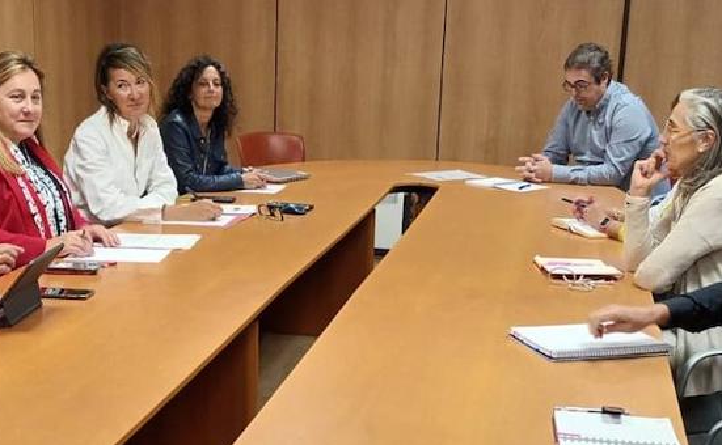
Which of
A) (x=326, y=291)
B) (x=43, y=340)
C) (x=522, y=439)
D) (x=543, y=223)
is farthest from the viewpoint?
(x=326, y=291)

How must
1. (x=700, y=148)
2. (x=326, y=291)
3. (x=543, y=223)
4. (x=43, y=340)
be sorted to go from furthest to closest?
(x=326, y=291), (x=543, y=223), (x=700, y=148), (x=43, y=340)

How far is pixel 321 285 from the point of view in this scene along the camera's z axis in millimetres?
5172

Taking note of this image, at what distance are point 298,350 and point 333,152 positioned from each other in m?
2.43

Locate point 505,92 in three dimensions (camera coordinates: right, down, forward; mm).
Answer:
(932, -849, 6785)

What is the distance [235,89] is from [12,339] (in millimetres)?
4774

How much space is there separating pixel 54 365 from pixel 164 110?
2.76 metres

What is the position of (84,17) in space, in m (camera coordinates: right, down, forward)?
(-1.78, -1.32, 6.51)

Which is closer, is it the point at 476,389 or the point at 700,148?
the point at 476,389

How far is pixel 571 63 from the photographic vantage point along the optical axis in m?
5.40

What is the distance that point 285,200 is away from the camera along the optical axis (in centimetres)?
460

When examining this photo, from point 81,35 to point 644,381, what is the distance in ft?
16.5

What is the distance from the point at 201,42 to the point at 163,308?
14.9 ft

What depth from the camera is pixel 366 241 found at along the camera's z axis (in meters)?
5.18

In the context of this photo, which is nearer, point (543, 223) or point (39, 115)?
point (39, 115)

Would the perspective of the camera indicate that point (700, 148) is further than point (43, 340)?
Yes

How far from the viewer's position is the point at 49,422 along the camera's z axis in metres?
1.96

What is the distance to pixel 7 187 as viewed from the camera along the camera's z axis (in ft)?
10.9

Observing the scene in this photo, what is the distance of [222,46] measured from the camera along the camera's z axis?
7.02 metres

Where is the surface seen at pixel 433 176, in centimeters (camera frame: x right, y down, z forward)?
(37, -24, 544)

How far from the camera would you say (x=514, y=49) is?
6719mm

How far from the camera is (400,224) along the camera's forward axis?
7.01m

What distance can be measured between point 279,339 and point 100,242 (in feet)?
5.55
